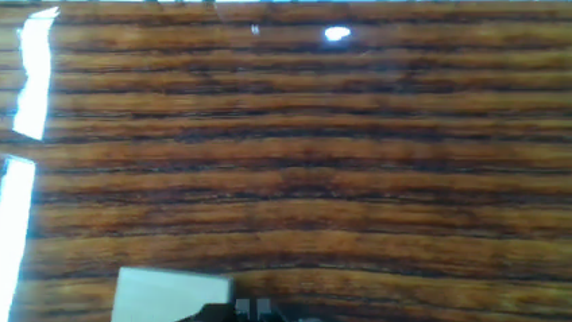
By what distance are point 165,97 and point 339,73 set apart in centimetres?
11.8

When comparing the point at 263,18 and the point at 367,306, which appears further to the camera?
the point at 263,18

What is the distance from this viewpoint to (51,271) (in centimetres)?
38.7

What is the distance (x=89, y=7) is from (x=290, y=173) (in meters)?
0.179

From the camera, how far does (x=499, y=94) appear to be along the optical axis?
15.98 inches

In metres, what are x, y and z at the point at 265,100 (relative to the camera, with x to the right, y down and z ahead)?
(-0.014, -0.041, 0.404)

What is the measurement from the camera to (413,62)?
40.8cm

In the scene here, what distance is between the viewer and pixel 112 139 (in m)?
0.399

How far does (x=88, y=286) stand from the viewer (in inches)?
15.21

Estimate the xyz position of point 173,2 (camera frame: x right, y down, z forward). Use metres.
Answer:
(-0.077, -0.109, 0.412)

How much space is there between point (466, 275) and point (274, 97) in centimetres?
16.7

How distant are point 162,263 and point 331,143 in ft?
0.438

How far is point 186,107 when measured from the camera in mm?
403

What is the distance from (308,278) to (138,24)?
0.669 ft

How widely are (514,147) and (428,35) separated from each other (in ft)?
0.303

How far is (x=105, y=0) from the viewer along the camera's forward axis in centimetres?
41.2

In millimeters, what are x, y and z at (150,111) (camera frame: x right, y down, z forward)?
(-90, -33, 402)

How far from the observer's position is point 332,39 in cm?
41.0

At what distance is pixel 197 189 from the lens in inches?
15.57
